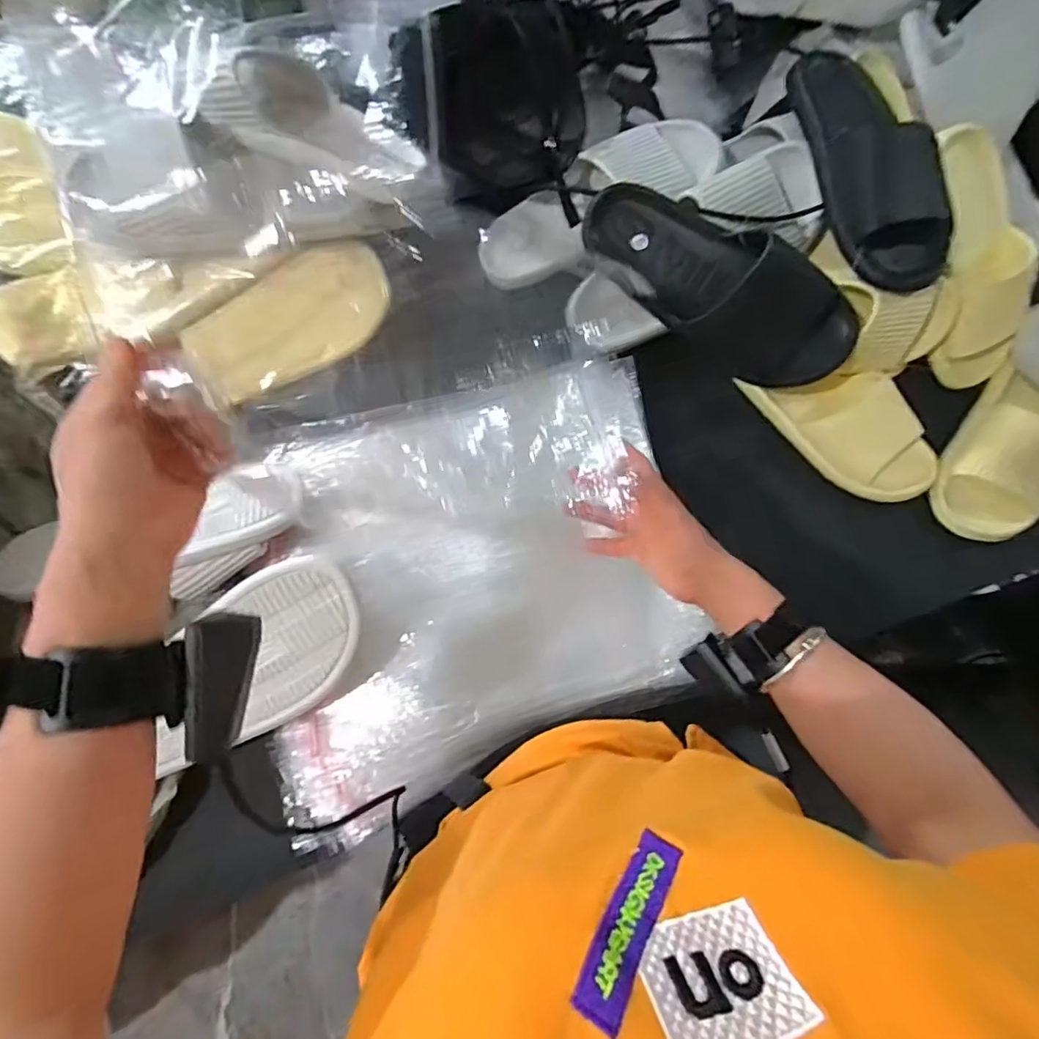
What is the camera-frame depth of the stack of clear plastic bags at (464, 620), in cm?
55.8
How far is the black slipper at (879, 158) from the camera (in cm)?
56.4
